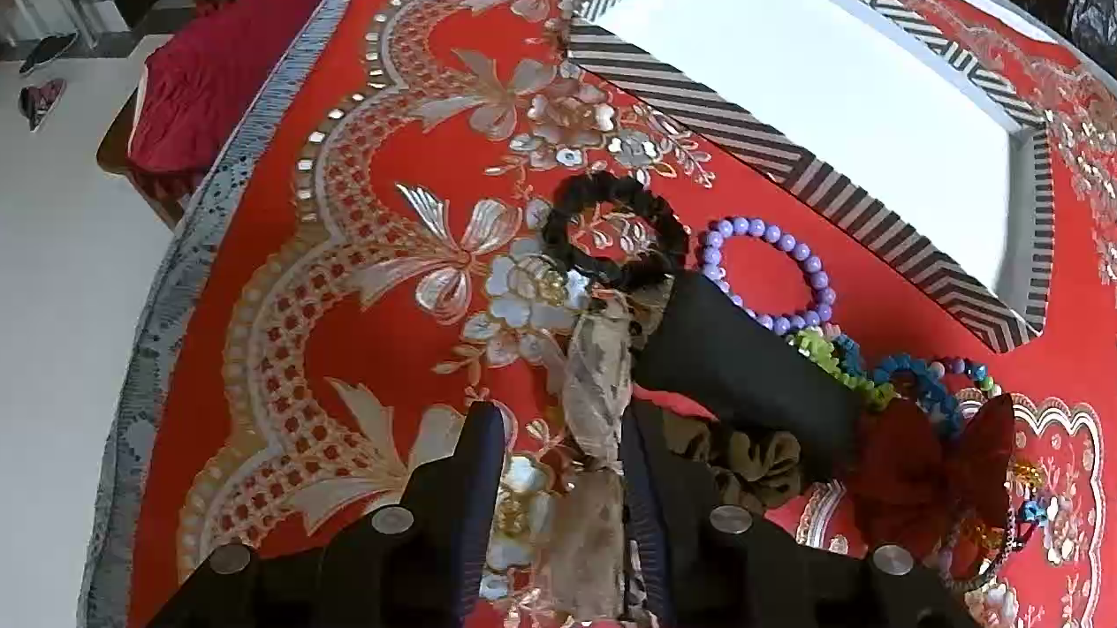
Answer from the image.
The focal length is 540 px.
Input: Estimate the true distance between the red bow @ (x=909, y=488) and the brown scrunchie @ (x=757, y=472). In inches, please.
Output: approximately 3.3 inches
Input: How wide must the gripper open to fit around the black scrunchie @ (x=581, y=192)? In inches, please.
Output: approximately 2.6 inches
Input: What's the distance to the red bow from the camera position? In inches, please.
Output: approximately 7.7 inches
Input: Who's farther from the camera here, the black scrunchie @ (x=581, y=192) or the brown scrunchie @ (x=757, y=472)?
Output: the black scrunchie
